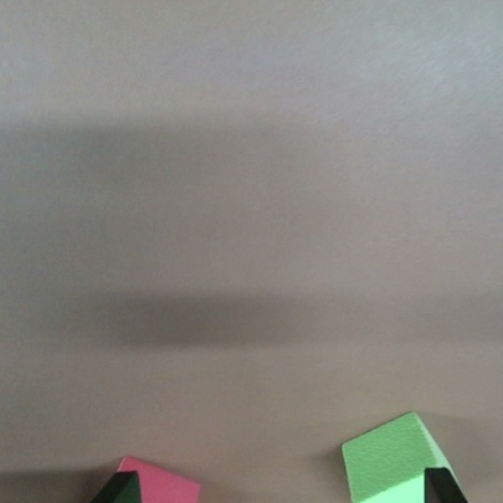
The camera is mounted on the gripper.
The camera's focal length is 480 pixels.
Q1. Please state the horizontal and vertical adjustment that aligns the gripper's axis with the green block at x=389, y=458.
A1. Right 0.060 metres and down 0.061 metres.

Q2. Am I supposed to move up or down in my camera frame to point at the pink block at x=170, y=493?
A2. Down.

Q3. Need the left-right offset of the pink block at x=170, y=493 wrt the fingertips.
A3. Left 0.090 metres.

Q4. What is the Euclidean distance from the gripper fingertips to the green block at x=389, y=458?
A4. 0.166 metres.

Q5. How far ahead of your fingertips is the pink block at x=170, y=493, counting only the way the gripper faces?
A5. 0.163 metres.

